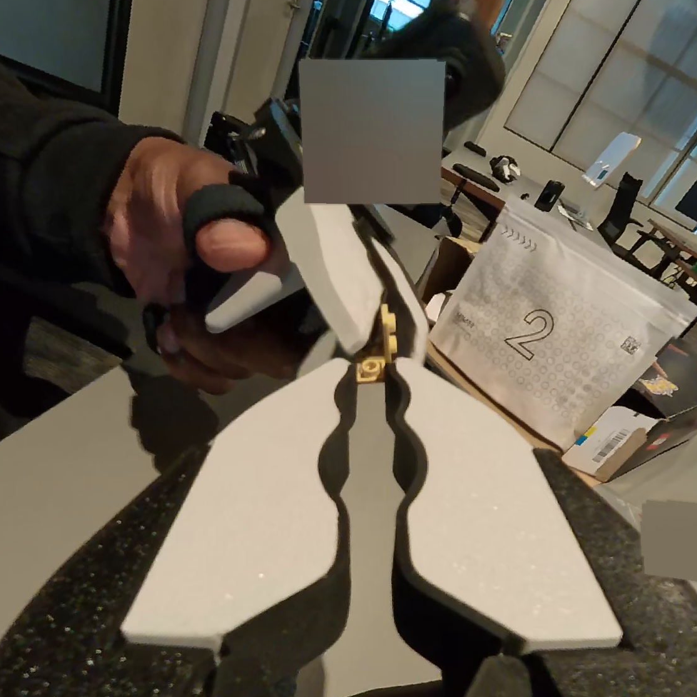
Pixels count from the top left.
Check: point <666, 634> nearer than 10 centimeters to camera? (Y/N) Y
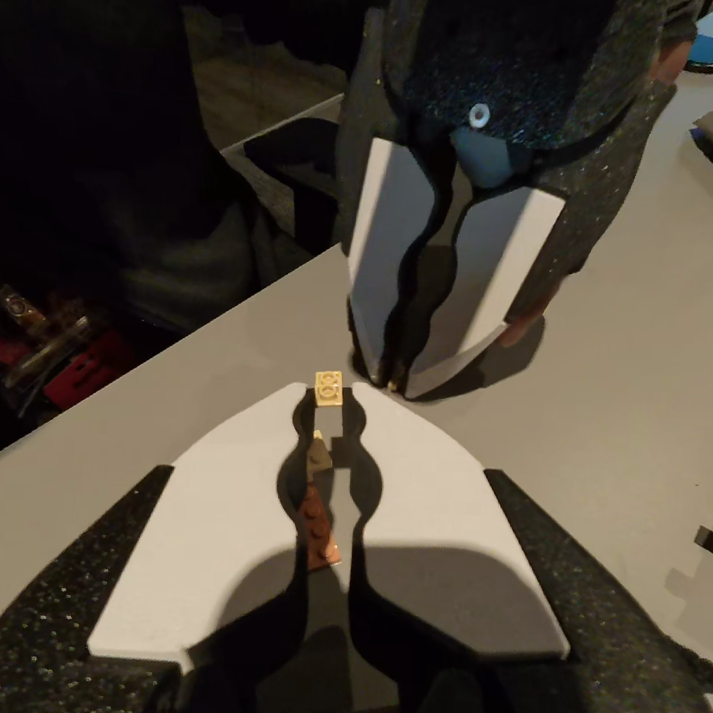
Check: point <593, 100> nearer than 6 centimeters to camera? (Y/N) N
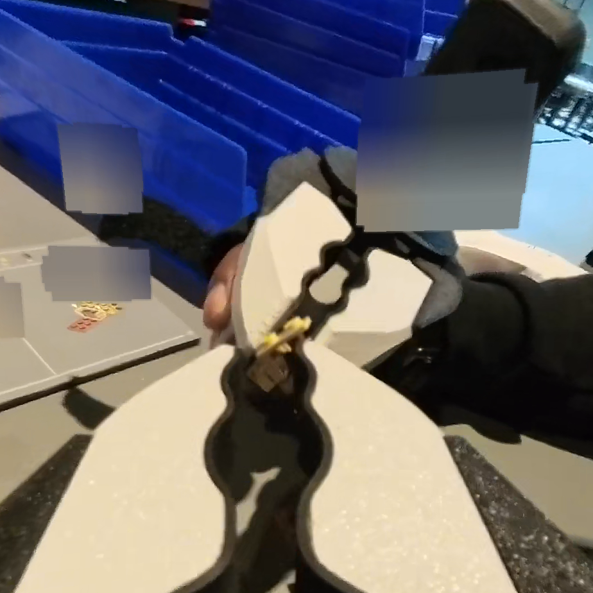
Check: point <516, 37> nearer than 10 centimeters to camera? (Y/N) N
